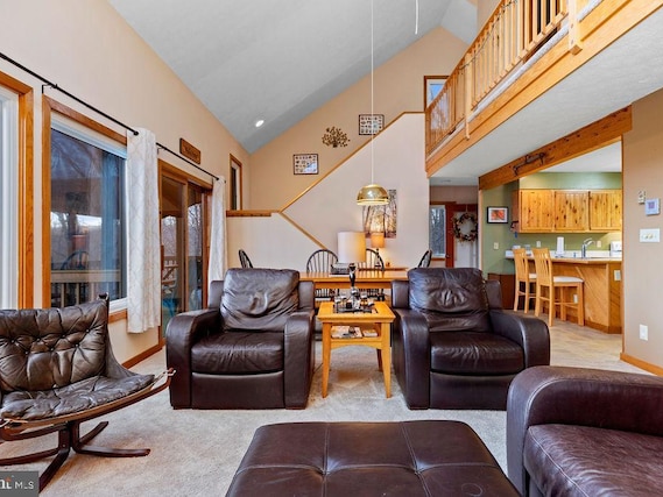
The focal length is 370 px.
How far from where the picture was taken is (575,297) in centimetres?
567

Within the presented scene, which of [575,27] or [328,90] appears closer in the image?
[575,27]

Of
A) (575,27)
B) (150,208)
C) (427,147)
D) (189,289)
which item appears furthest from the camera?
(427,147)

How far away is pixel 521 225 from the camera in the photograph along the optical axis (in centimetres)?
658

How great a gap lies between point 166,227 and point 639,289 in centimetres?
497

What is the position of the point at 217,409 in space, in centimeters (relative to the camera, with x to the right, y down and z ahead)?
(-78, 109, 251)

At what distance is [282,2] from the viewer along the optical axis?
13.8ft

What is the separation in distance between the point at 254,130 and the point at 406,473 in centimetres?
679

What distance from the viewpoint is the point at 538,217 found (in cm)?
655

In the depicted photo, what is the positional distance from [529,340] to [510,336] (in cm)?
19

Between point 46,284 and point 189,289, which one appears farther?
point 189,289

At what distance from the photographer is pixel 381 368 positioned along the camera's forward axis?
3.26 meters

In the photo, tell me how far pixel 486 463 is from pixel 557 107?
3.07 metres

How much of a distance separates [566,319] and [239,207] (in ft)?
19.6

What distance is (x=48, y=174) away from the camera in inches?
98.1

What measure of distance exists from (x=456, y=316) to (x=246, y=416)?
1759mm

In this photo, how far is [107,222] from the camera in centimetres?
338

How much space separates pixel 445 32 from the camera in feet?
25.2

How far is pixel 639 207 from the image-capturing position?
11.3 ft

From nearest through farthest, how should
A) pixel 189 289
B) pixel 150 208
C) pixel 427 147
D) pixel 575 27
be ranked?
pixel 575 27, pixel 150 208, pixel 189 289, pixel 427 147

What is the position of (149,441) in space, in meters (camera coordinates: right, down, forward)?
(-1.04, 1.11, 2.10)

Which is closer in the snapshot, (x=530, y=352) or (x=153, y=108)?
(x=530, y=352)

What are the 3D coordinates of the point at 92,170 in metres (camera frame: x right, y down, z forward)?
(-2.05, -0.67, 3.16)
